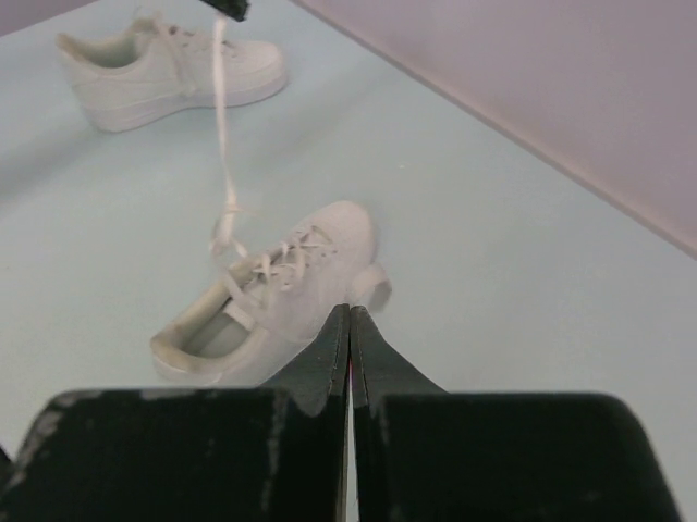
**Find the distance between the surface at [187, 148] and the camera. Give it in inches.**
Its depth is about 22.2 in.

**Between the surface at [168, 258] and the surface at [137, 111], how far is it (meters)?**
I'd say 0.213 m.

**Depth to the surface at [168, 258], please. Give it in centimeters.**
Roughly 48.4 cm.

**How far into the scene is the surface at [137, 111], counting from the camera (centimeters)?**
54.7 cm, roughly.

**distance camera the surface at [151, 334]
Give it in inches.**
The depth is 17.3 in.

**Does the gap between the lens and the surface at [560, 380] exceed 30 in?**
no

